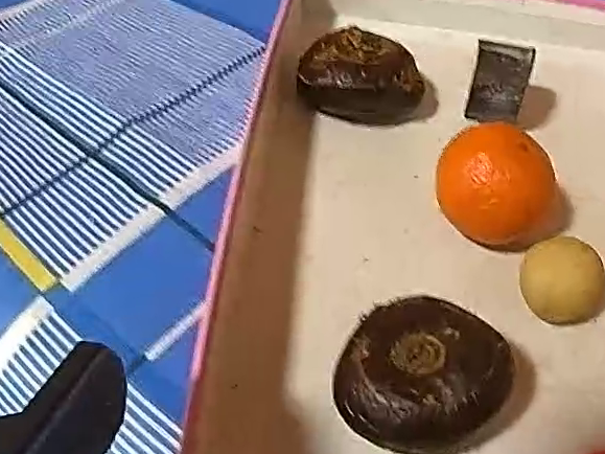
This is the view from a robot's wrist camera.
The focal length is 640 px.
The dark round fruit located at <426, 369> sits 0.149 m from the camera.
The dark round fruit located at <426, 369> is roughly 0.040 m across.
